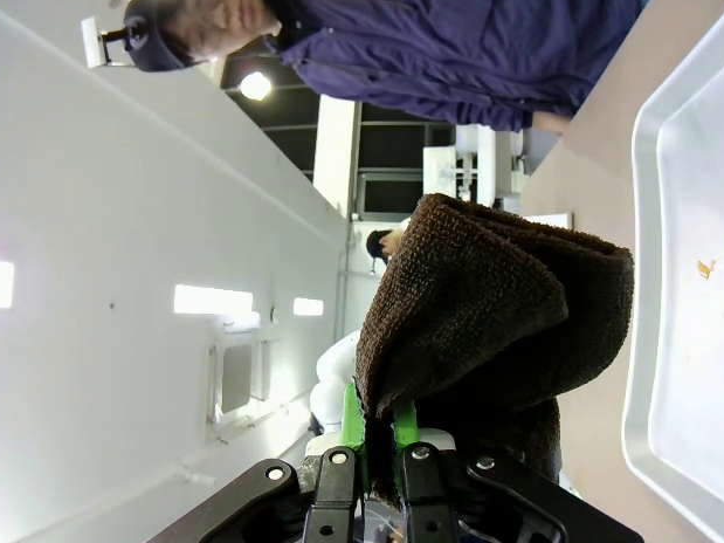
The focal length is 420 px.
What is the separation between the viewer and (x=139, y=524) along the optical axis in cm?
186.8

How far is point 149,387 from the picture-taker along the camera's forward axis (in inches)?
83.72

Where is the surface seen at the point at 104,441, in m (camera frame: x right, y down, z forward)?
(-1.270, 0.832, 1.727)

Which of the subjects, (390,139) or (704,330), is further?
(390,139)

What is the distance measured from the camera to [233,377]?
3.098 metres

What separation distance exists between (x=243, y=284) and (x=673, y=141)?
127.18 inches

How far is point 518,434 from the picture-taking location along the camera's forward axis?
0.126 m

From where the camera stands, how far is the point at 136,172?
2010 millimetres

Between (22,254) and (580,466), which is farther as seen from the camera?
(22,254)

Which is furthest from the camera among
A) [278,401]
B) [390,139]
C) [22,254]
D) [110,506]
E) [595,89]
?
[390,139]

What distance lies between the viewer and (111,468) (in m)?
1.744

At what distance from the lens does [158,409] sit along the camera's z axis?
2.189m

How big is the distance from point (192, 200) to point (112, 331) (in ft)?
3.391

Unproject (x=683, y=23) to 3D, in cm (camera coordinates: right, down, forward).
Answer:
(29.5, -23.0, 26.3)

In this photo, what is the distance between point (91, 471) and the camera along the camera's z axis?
5.258ft

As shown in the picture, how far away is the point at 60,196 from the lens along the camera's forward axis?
4.941 ft

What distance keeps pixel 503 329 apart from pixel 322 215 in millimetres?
5322

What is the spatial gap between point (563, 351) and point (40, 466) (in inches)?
78.69

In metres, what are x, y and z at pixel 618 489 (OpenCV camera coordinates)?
(0.297, 0.251, 0.387)

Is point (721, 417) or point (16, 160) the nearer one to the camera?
point (721, 417)

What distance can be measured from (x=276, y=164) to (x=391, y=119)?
3.518 meters

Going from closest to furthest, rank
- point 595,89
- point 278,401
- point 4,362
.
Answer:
point 595,89, point 4,362, point 278,401

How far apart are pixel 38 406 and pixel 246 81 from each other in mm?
4608
